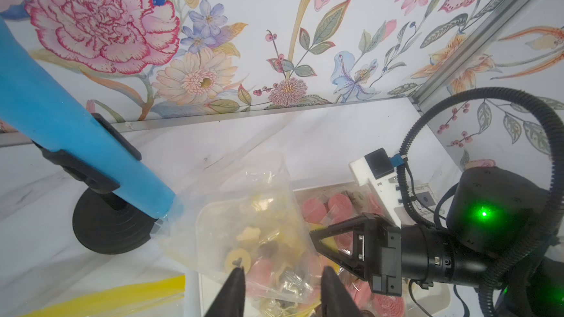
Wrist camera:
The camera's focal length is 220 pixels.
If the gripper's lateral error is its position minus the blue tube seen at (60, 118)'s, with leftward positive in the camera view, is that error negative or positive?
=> Negative.
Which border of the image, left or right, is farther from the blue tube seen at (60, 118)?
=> Right.
